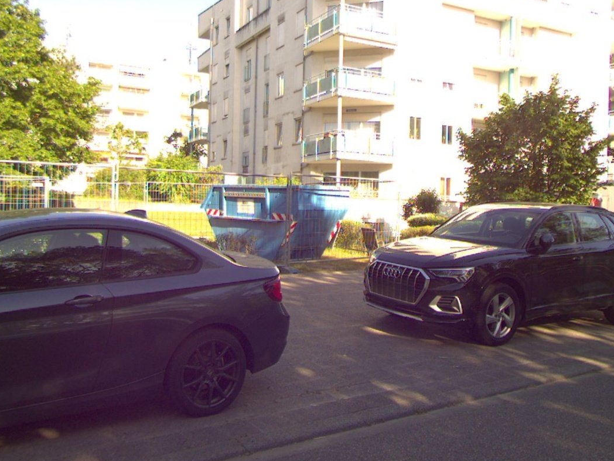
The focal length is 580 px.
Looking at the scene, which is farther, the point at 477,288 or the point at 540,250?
the point at 540,250

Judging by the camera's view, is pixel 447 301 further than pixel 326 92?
No

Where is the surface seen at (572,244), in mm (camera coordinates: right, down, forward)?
(3372, 160, 7534)

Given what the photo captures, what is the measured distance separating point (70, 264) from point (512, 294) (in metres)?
4.89

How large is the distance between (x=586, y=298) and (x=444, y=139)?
1002 inches

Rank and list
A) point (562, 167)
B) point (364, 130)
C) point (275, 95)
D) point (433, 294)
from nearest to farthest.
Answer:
point (433, 294) < point (562, 167) < point (364, 130) < point (275, 95)

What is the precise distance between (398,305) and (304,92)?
22.9 meters

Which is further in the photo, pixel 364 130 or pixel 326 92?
pixel 364 130

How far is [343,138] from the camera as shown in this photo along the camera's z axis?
26410mm

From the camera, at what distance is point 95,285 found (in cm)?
380

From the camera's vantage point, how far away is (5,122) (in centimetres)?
2180

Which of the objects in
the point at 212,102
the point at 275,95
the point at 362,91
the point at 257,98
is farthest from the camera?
the point at 212,102

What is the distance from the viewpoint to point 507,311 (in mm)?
6854

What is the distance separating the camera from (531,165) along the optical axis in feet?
60.6

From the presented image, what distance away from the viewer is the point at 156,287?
13.2ft

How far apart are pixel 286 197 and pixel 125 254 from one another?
713 centimetres

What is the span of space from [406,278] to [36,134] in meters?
19.8

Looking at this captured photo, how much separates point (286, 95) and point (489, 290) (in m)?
26.2

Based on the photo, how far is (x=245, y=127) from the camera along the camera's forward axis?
3767 centimetres

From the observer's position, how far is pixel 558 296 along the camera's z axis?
734 centimetres

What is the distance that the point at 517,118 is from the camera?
1816 cm

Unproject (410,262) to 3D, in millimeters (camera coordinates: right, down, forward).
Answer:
(1202, 356, 6816)

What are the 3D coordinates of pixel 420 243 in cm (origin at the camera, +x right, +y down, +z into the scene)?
(138, 15, 709)
